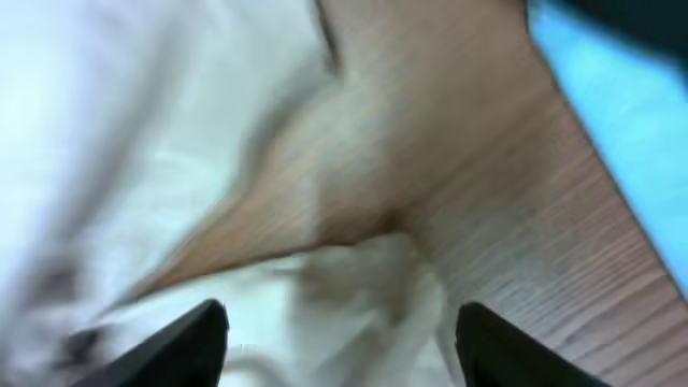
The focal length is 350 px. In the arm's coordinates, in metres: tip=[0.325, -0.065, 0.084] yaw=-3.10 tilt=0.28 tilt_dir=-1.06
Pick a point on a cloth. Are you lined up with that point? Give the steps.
Cloth: pixel (621, 81)
Going straight down, the gripper lands at: (364, 229)
Offset right in the picture ≈ 0.110 m
Offset up in the picture ≈ 0.072 m
Picture right, in the arm's axes = (cos(yaw), sin(yaw)) = (cos(-3.10), sin(-3.10)) = (-0.999, -0.042)
Picture up, in the arm's axes = (-sin(yaw), cos(yaw)) = (0.042, -0.999)
Move = offset right × picture right + offset up × picture up = 0.110 × (-0.999, -0.042) + 0.072 × (0.042, -0.999) = (-0.107, -0.077) m
New position = tip + move = (0.325, -0.065) + (-0.107, -0.077) = (0.218, -0.142) m
Length of the move = √((-0.107)² + (-0.077)²) = 0.132 m
Lined up (within 0.02 m)? 0.132 ≥ 0.02, so no
